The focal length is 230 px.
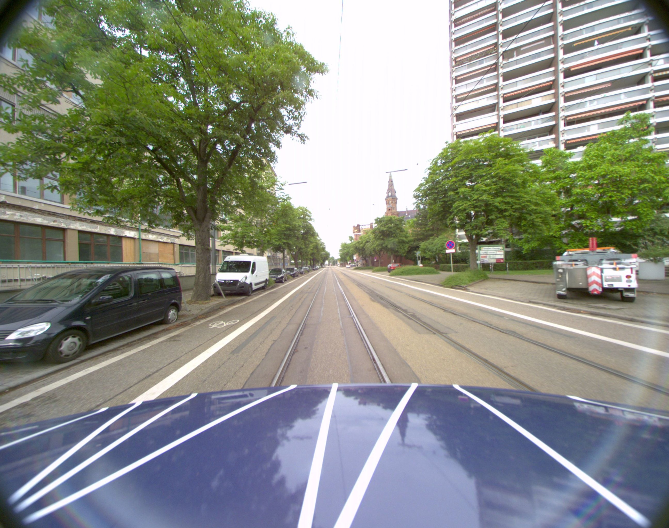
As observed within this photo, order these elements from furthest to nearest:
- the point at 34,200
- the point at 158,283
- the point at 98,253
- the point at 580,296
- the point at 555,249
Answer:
the point at 555,249 → the point at 98,253 → the point at 34,200 → the point at 580,296 → the point at 158,283

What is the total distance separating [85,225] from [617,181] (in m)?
40.8

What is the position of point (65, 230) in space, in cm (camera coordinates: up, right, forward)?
(262, -1938, 1684)

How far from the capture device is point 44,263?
605 inches

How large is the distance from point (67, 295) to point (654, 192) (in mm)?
34125

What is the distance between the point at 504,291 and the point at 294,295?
11224 millimetres

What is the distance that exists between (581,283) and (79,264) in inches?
1152

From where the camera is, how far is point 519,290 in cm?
1231

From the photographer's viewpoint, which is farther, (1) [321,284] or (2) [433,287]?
(1) [321,284]

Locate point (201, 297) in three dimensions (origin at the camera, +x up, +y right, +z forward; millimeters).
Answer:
(-1339, -5890, 10306)

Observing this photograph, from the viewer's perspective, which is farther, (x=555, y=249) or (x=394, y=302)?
(x=555, y=249)

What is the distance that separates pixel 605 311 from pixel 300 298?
11.2m

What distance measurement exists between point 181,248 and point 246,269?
25.6 meters

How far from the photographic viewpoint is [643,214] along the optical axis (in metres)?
17.8

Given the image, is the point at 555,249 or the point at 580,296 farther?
the point at 555,249

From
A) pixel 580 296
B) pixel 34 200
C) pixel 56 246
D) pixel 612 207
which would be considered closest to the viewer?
pixel 580 296

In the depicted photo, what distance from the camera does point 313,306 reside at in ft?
31.8

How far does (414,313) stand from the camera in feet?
25.0

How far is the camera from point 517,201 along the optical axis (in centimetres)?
1604

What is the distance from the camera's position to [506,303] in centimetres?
938

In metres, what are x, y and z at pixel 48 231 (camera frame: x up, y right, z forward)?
(2.44, -20.00, 16.34)

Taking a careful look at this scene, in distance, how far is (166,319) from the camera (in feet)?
23.2

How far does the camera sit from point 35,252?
56.2 ft
